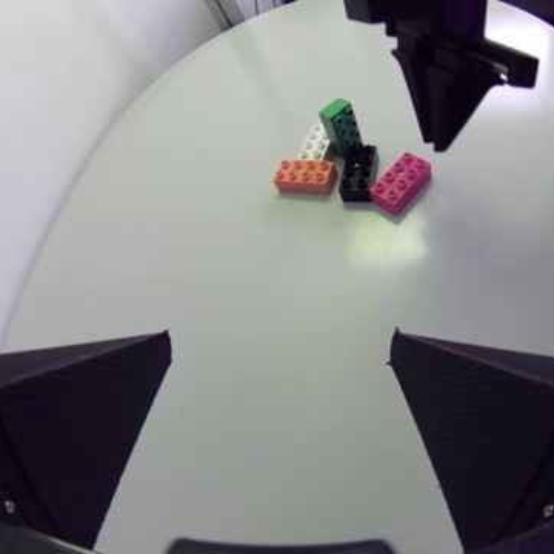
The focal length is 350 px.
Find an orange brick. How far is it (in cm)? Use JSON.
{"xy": [302, 176], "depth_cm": 36.3}
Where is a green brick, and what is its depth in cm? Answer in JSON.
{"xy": [336, 116], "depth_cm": 33.5}
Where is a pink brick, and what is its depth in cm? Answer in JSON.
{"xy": [405, 177], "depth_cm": 31.7}
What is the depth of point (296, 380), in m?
0.277
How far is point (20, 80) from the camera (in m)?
0.500
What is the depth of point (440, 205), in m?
0.307
